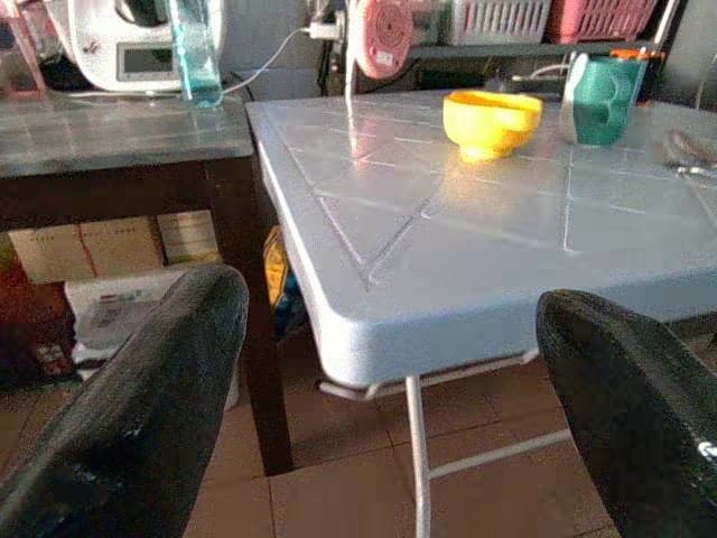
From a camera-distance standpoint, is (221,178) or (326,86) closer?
(221,178)

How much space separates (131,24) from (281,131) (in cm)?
48.1

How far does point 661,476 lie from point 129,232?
1.137 m

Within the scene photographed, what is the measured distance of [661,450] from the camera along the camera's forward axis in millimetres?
63

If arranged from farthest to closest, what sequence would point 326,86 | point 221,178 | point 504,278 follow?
point 326,86 > point 221,178 > point 504,278

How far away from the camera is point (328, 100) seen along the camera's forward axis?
829mm

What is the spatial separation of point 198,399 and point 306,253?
0.762ft

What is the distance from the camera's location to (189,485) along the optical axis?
7.1cm

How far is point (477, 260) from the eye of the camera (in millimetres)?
289

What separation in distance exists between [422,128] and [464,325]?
447mm

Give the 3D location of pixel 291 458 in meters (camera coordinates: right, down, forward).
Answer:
(-0.145, 0.392, 0.932)

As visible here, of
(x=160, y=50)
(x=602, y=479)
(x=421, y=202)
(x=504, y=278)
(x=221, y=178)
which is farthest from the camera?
(x=160, y=50)

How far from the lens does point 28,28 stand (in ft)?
2.953

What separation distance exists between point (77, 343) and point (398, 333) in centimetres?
92.2

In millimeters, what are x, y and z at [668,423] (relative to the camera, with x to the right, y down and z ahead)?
(42, 21, 62)

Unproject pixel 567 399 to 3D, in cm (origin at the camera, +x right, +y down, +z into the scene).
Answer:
(4.0, 2.6, 8.9)

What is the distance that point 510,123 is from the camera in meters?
0.440

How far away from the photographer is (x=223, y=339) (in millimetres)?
86

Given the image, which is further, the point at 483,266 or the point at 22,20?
the point at 22,20

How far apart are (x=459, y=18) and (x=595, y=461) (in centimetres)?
96.4

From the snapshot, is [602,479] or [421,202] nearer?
[602,479]

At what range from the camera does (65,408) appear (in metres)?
0.060

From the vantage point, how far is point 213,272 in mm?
94
